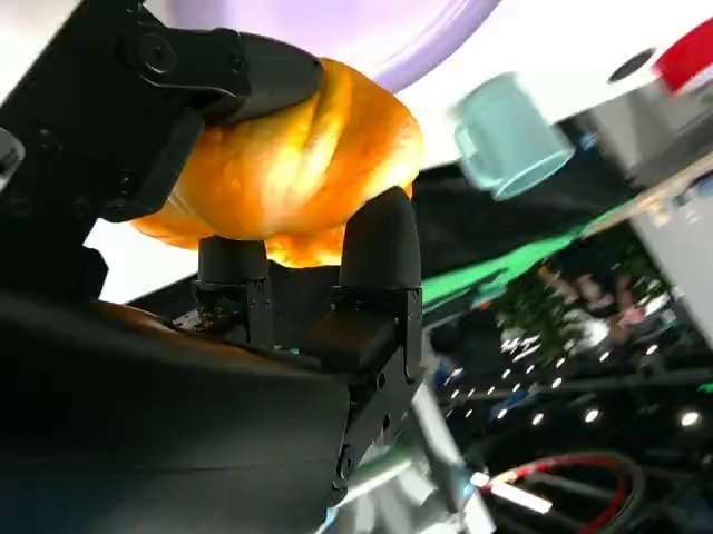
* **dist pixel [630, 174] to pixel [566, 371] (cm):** 307.3
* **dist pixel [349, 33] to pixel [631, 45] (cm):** 37.7
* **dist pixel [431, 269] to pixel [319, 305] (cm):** 23.5
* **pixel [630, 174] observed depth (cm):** 104.8
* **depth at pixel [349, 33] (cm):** 26.1
